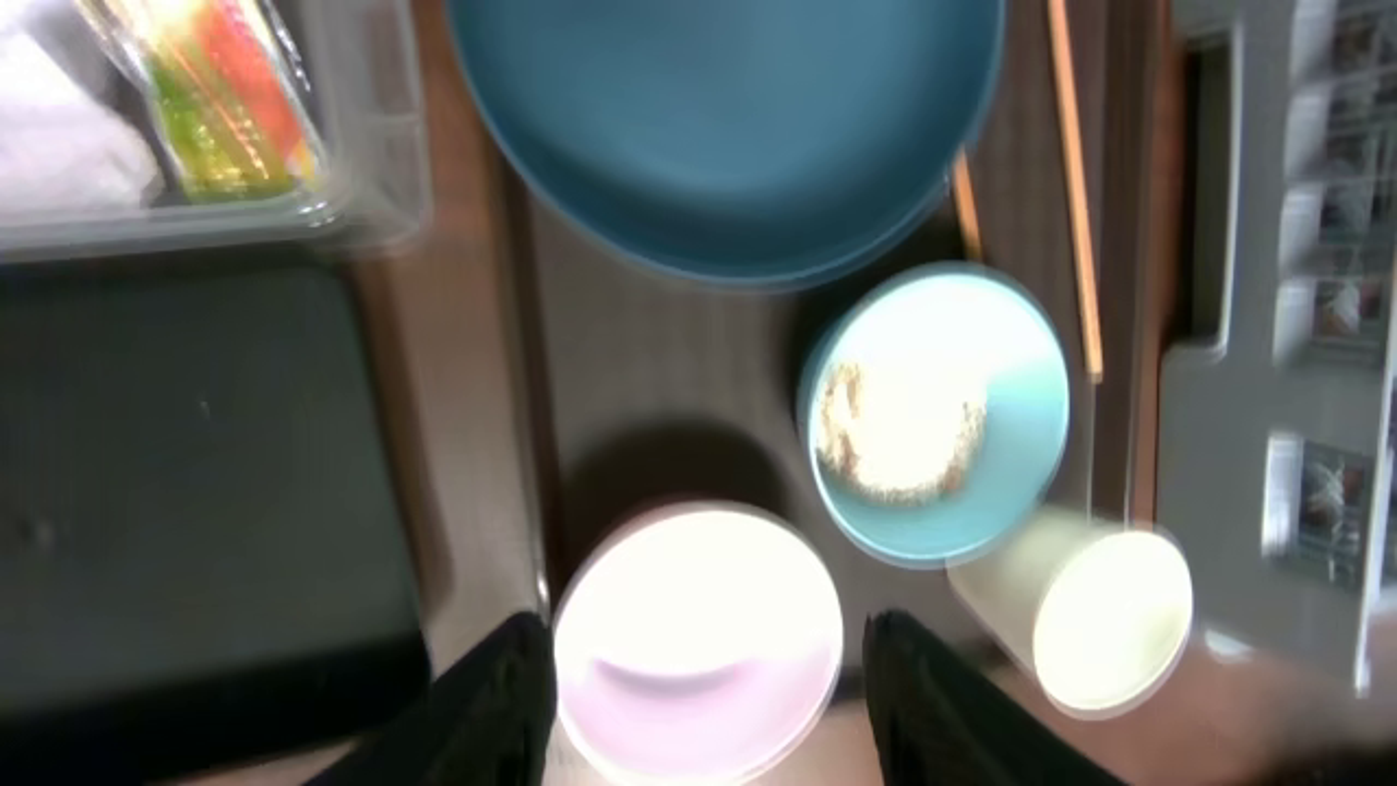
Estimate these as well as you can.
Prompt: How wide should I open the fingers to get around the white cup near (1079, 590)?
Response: 74 mm

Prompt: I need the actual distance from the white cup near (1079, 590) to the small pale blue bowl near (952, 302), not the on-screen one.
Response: 126 mm

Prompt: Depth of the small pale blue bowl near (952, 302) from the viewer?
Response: 305 mm

